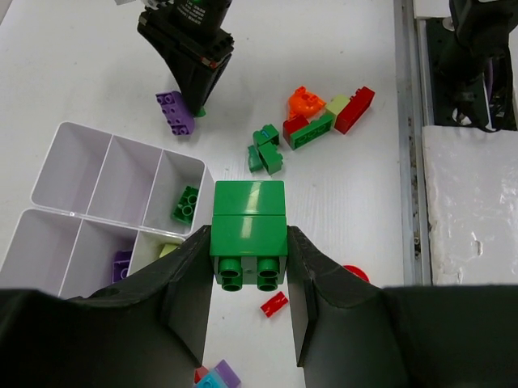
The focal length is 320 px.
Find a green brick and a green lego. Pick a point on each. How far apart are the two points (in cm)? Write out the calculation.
Green brick: at (236, 197), depth ~ 14.1 cm
Green lego: at (182, 213), depth ~ 41.2 cm
Difference across the image ~ 9.4 cm
Depth difference = 41.2 - 14.1 = 27.1 cm
Straight-line distance = sqrt(difference across the image**2 + depth difference**2) = sqrt(9.4**2 + 27.1**2) = 28.7 cm
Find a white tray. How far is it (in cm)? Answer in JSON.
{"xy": [107, 191], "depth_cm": 34.7}
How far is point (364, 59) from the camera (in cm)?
50.1
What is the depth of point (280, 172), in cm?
44.4
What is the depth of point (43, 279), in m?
0.325
